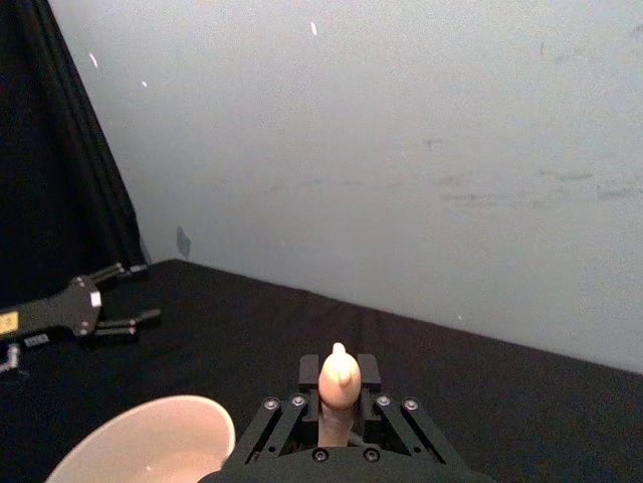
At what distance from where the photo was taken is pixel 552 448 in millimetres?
305

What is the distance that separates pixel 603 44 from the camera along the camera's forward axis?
291mm

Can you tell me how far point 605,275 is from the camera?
34.6 cm

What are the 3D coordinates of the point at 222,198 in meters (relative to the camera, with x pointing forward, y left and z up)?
(0.705, 0.172, 0.077)

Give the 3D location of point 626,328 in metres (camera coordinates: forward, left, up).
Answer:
(0.351, -0.276, -0.078)

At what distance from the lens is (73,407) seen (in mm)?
470

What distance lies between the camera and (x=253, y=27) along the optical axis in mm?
509

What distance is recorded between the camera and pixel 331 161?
508 millimetres

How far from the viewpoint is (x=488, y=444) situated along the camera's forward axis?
1.050 ft

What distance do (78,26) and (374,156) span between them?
0.76 m

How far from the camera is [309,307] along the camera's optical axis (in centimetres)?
57.7

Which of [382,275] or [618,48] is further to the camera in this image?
[382,275]

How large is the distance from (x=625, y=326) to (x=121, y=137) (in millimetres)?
943

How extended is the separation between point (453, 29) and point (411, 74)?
0.06 metres

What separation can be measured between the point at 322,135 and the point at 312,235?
0.495 ft

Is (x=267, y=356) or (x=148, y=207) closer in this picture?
(x=267, y=356)

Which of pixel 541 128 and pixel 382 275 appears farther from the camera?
pixel 382 275

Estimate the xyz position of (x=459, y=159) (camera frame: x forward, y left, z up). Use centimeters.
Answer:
(39.5, -14.1, 8.2)

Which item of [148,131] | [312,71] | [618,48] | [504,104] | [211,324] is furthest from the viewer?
[148,131]

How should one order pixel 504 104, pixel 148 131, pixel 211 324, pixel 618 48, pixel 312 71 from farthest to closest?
pixel 148 131 > pixel 211 324 > pixel 312 71 > pixel 504 104 > pixel 618 48

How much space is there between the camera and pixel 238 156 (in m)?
0.63

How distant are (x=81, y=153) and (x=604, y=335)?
1.02 m

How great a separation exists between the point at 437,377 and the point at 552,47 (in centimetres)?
31.0
